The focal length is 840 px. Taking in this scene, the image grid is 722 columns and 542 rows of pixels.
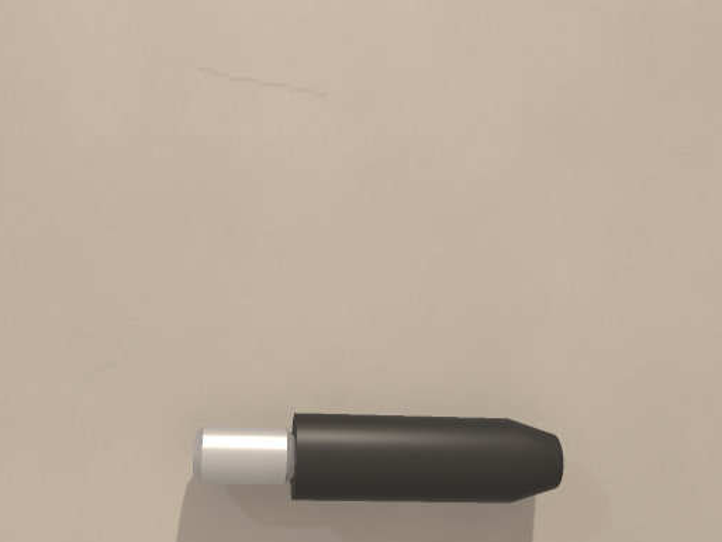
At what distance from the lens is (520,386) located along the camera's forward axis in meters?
0.132

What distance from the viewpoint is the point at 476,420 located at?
0.122 metres

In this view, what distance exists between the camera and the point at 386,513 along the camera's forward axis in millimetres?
126

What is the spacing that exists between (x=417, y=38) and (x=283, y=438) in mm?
67

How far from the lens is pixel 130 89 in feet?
0.423

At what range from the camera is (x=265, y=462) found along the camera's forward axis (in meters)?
0.115

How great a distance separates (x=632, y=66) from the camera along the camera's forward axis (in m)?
0.142

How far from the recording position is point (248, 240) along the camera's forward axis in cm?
12.9

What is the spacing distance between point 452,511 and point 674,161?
6.8cm

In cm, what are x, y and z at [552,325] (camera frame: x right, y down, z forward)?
(3.0, 0.9, 13.4)

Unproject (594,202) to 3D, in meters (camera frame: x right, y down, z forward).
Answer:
(0.038, -0.011, 0.138)

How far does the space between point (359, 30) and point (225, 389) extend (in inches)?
2.39

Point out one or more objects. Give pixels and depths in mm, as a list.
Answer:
- plug [384,458]: 115 mm

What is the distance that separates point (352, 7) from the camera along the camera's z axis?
13.6 cm
